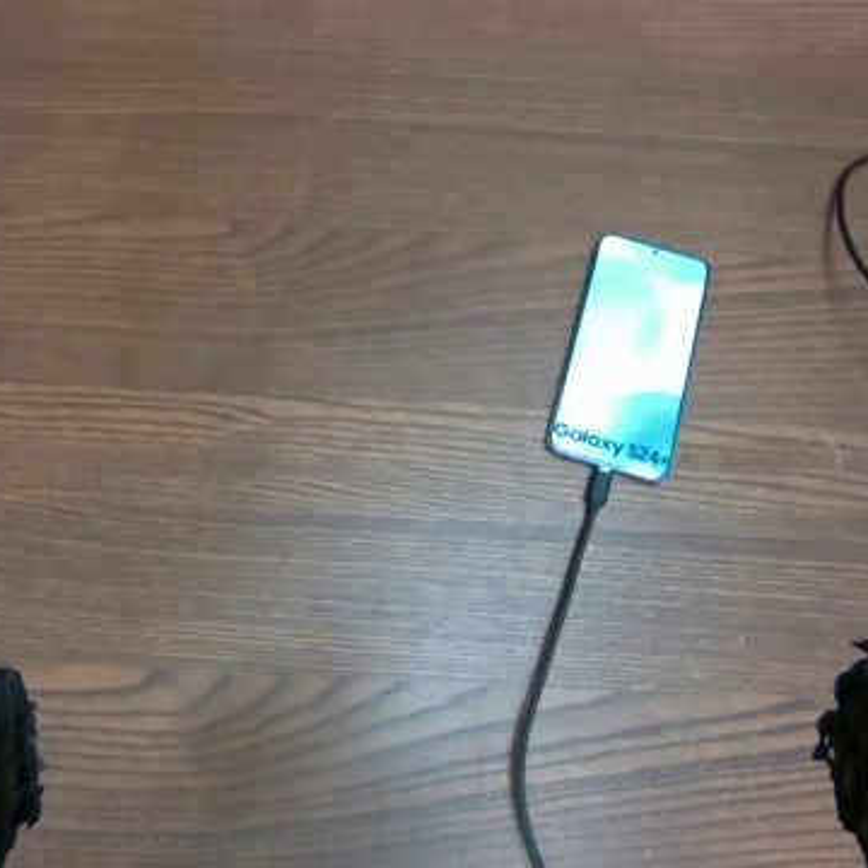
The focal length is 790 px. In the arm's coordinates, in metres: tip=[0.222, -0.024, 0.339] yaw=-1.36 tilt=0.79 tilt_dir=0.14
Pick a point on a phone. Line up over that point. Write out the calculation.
Phone: at (616, 418)
Going straight down, the gripper lands at: (358, 708)
Gap right in the image ≈ 0.150 m
Gap up in the image ≈ 0.168 m
Image right, in the arm's axes = (cos(yaw), sin(yaw)) = (cos(-1.36), sin(-1.36)) = (0.209, -0.978)
Image up, in the arm's axes = (-sin(yaw), cos(yaw)) = (0.978, 0.209)
Move = gap right · image right + gap up · image up = 0.150 · (0.209, -0.978) + 0.168 · (0.978, 0.209) = (0.196, -0.112) m
New position = tip + move = (0.222, -0.024) + (0.196, -0.112) = (0.418, -0.136) m
Length of the move = √(0.196² + (-0.112)²) = 0.226 m
Lined up to begin with (within 0.02 m)? 0.226 ≥ 0.02, so no
